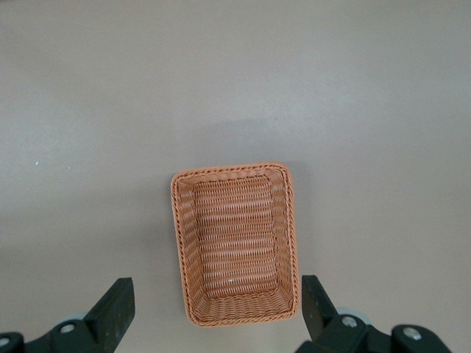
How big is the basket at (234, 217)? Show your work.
Actual span ≈ 33.4 cm
Edges: (229, 166), (244, 322)
Apparent span = √((244 − 229)² + (322 − 166)²) = 157 px
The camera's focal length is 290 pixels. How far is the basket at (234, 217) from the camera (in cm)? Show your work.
Depth = focal length × actual span / apparent span = 290 × 33.4 / 157 = 61.7 cm
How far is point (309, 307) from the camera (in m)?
0.133
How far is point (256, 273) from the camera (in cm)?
65.2
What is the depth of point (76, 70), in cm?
59.8
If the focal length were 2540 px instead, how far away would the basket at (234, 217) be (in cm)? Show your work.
Depth = focal length × actual span / apparent span = 2540 × 33.4 / 157 = 540.4 cm
